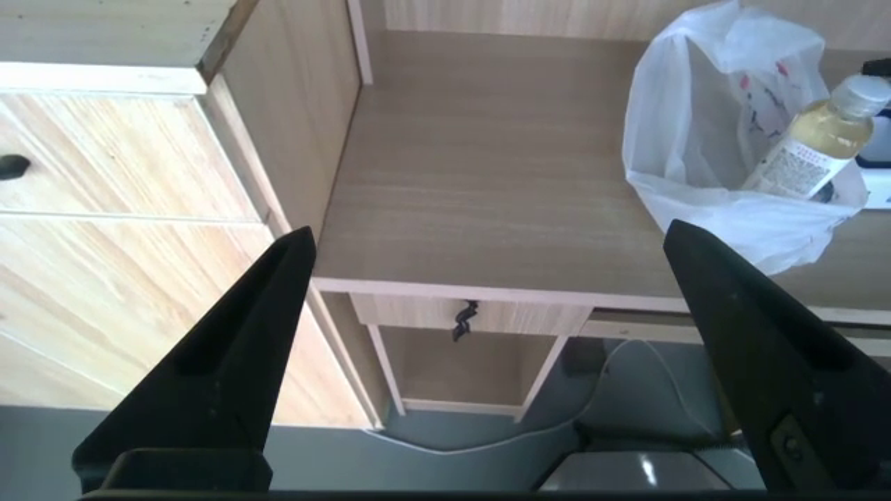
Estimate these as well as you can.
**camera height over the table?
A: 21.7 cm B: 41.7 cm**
B

